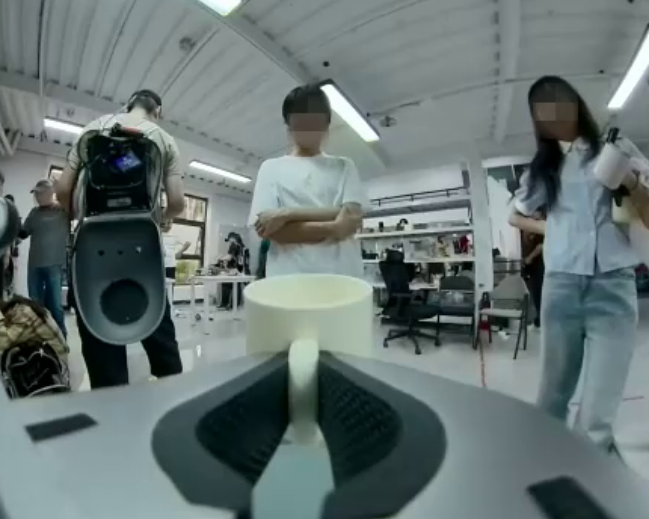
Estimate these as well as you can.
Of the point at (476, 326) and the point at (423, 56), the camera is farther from the point at (476, 326).
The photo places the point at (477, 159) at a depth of 10.1 feet.
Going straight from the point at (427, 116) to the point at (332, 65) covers 5.0 feet.
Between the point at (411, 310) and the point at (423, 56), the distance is 8.8 feet.
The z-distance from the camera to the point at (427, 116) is 8.6 feet.
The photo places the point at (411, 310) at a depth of 8.5 feet.
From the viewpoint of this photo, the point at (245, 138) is 10.2 feet away.
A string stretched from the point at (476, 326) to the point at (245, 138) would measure 13.4 feet.
